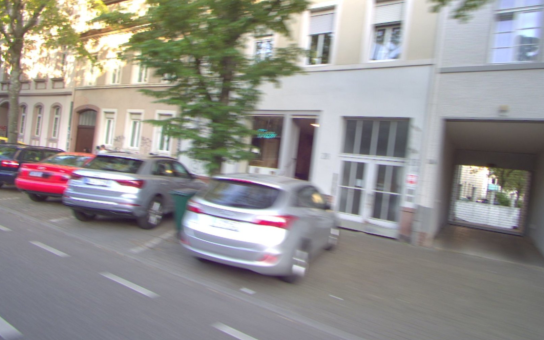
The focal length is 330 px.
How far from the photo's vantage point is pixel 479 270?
22.6ft

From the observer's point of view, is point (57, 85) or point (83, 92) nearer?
point (83, 92)

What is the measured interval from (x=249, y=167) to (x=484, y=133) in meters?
8.16

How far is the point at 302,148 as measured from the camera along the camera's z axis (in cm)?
1719

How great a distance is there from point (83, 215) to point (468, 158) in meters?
14.7

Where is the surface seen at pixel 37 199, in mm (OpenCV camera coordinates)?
(-6431, 778, 9361)

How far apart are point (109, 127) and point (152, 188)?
12964 millimetres

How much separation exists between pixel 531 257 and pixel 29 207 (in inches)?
527

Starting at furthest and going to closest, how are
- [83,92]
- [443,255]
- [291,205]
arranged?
[83,92] → [443,255] → [291,205]

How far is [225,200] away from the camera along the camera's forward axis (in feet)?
15.8

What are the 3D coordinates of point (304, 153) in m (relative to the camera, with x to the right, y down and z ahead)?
(1.68, -0.82, 17.06)

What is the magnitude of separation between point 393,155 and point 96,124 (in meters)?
15.6

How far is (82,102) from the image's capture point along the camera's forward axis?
1911 centimetres

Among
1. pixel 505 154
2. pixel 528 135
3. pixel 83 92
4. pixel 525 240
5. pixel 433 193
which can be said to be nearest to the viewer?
pixel 433 193

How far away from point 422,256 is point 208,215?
17.8 feet

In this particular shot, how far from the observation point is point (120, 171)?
7.16 metres

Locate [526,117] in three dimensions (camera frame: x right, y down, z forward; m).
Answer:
(6.27, -1.25, 8.07)

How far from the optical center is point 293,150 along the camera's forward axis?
12.2m

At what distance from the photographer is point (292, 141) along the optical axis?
1205 centimetres

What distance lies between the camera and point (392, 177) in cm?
992

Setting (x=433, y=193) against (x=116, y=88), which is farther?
(x=116, y=88)

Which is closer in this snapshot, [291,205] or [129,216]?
[291,205]

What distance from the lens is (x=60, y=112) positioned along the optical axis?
2041cm
